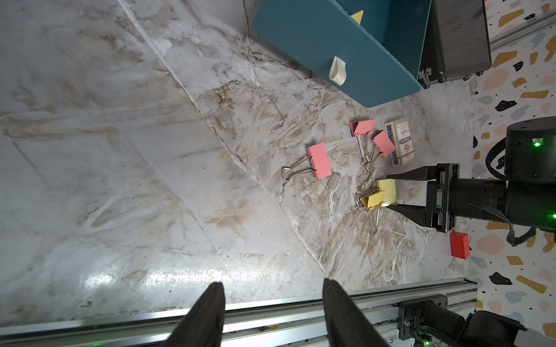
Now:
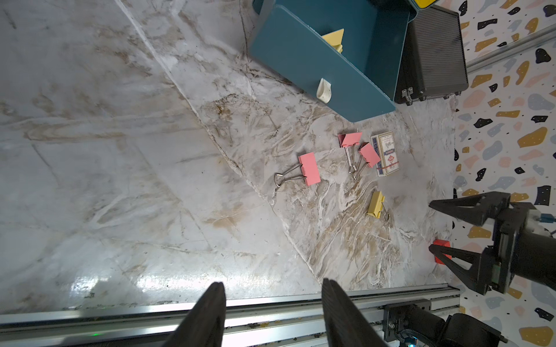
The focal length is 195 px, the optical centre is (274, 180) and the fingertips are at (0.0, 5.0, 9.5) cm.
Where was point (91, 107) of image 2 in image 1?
[77, 99]
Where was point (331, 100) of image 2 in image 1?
[346, 82]
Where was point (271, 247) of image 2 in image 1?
[279, 246]
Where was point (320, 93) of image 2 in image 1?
[334, 74]
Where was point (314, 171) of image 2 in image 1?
[325, 163]
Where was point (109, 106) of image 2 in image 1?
[97, 97]
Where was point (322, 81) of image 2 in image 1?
[335, 59]
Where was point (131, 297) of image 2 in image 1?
[131, 304]
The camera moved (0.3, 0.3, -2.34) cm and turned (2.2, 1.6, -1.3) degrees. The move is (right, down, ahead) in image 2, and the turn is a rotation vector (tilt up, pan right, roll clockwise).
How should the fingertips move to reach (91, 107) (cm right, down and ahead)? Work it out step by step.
Same point in image 1: (77, 99)
Lens distortion: small
Without the rotation = (77, 99) rotated by (-2.2, -1.6, 1.3) degrees = (71, 101)
Parallax in x = 71 - 91 = -20 px
Pixels from centre = 71 - 274 = -203 px
Depth = (focal length * move right - pixels from centre * move ahead) / parallax = (195 * 0.3 - (-203) * (-2.34)) / (-20) = (58.5 - 475.02) / (-20) = -416.52 / (-20) = 20.8 cm
Right of the camera: about -19.6 cm
Down from the camera: about -7.4 cm
From the fingertips = (right, down, depth) - fingertips = (-19.6, -7.4, 20.8) - (0.0, 5.0, 9.5) = (-19.6, -12.4, 11.3) cm
Is that point where the fingertips would close? no
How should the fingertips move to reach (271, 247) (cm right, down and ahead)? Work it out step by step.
Same point in image 1: (279, 246)
Lens distortion: small
Without the rotation = (279, 246) rotated by (-2.2, -1.6, 1.3) degrees = (272, 254)
Parallax in y = 254 - 247 = 7 px, too small to triangulate
Depth by eye: about 30.6 cm
Right of the camera: about -0.5 cm
Down from the camera: about 9.8 cm
From the fingertips = (right, down, depth) - fingertips = (-0.5, 9.8, 30.6) - (0.0, 5.0, 9.5) = (-0.5, 4.8, 21.1) cm
Is that point where the fingertips would close? no
